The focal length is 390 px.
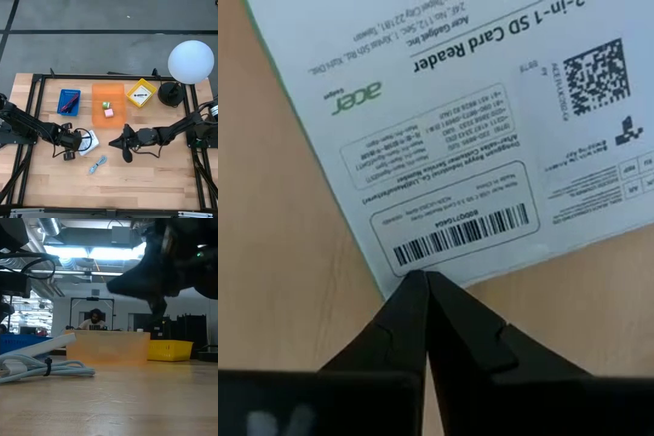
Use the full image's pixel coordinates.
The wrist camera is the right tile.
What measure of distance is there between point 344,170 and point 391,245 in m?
0.021

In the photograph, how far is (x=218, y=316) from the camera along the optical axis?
0.104 metres

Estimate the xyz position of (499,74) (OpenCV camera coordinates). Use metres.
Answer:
(0.013, -0.031, 0.088)

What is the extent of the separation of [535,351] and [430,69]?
2.37 inches

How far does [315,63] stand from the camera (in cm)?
8.3

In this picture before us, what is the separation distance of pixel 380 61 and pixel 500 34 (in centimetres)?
2.6

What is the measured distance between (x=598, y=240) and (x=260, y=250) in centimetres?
8.7

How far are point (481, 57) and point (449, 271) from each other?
0.050 meters

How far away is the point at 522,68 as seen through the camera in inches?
3.48

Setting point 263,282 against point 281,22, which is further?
point 263,282

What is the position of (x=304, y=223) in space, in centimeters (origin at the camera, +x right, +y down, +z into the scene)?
(-3.6, 0.1, 10.4)

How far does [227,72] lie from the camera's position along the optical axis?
101mm

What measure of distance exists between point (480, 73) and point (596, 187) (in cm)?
3.7

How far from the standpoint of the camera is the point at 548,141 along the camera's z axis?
0.092 metres

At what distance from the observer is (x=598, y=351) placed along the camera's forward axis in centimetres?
10.9

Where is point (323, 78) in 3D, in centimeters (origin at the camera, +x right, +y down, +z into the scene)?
(-2.5, -3.1, 8.4)

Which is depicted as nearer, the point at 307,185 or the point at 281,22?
the point at 281,22

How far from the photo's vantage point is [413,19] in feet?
0.274

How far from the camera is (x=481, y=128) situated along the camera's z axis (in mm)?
90

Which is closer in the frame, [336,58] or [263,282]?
[336,58]

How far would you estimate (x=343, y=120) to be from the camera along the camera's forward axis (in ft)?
0.282
